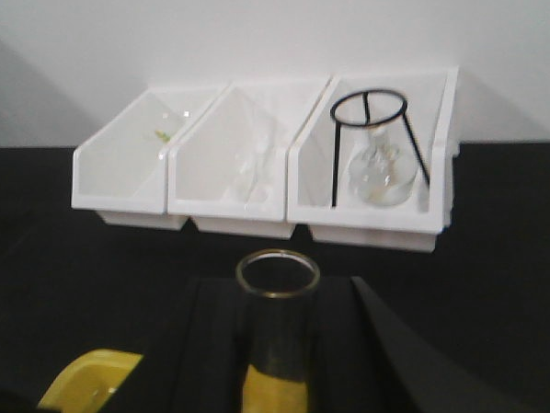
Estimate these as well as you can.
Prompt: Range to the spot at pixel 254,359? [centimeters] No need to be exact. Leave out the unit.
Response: 10

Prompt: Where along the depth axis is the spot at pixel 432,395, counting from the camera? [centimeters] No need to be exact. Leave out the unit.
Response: 7

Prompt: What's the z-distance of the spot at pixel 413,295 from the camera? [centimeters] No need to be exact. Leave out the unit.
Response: 44

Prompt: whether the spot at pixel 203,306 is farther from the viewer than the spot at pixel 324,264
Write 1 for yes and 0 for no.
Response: 0

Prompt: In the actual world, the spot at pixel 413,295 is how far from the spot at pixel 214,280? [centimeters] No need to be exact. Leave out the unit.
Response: 36

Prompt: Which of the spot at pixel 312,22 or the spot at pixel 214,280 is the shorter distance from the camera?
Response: spot at pixel 214,280

